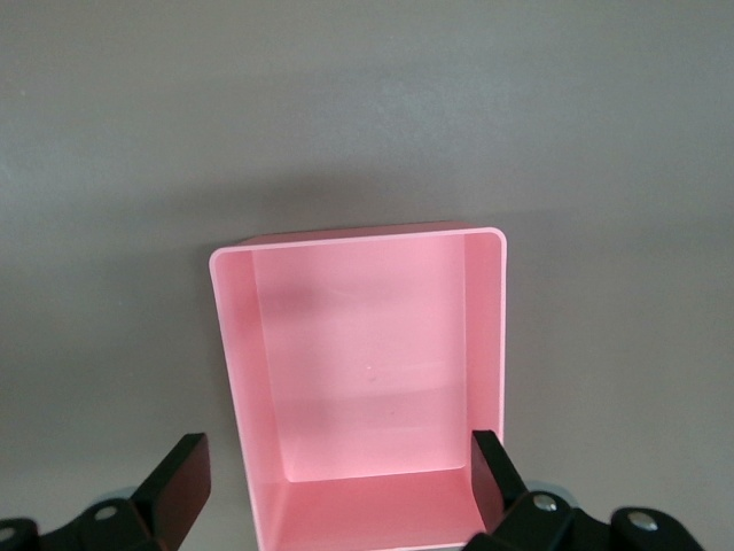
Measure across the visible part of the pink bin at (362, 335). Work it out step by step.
Real size ≈ 24.1 cm
Edges: (233, 398), (503, 380)
Apparent size = √((503 - 233)² + (398 - 380)²) = 271 px
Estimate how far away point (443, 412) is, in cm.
51.1
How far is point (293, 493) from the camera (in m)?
0.517
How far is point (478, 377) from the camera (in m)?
0.451
